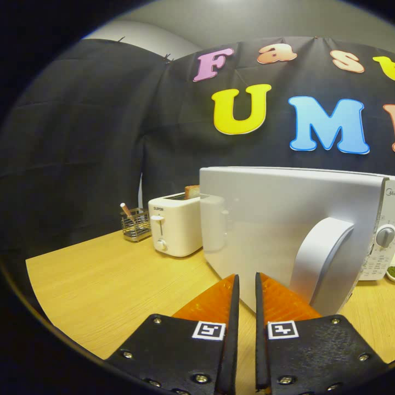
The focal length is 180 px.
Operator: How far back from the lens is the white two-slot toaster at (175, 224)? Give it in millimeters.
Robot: Maybe 402 mm.
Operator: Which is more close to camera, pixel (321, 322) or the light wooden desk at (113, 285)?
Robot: Closer: pixel (321, 322)
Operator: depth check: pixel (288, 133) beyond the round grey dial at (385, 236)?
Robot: Yep.
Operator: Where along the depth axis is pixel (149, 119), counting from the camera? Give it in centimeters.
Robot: Roughly 99.7 cm from the viewpoint.
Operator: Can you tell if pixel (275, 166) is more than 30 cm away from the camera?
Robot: Yep.
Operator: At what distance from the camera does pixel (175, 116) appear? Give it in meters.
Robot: I'd estimate 0.929 m.
